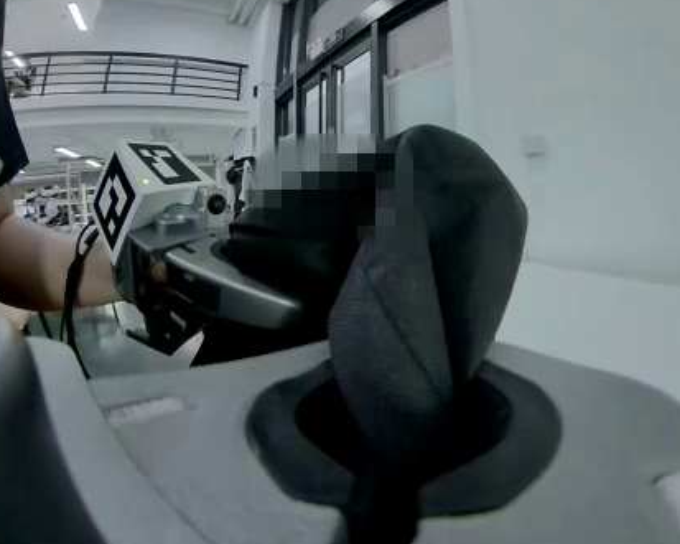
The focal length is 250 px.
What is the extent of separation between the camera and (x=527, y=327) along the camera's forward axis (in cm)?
47.8

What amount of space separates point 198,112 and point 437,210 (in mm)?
5566

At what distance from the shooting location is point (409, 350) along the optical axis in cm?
7.5

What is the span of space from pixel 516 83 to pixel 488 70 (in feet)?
0.548

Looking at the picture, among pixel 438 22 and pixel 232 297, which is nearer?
pixel 232 297

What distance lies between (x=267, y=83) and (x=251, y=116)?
729mm

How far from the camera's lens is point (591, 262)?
662 millimetres

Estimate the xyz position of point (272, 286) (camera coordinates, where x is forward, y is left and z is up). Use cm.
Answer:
(16.4, 4.3, -0.9)

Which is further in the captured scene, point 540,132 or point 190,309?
point 540,132

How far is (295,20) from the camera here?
116.01 inches

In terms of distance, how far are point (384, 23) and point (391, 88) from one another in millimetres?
633

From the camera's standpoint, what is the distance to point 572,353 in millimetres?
354

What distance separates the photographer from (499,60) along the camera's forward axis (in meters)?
0.690

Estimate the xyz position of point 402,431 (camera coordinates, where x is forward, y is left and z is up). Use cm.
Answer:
(7.5, -1.7, -5.2)

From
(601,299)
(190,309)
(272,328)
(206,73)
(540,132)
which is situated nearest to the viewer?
(272,328)

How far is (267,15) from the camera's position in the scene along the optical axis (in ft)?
9.784

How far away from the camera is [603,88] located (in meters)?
0.408

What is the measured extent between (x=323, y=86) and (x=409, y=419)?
10.255 ft

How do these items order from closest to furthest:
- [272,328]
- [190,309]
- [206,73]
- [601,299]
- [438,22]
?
[272,328], [190,309], [601,299], [438,22], [206,73]

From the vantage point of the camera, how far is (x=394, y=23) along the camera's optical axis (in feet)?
4.646

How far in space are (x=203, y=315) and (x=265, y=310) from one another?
61 mm

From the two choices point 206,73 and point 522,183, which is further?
point 206,73

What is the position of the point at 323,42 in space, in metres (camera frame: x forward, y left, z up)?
(2.094, 0.338, 2.512)
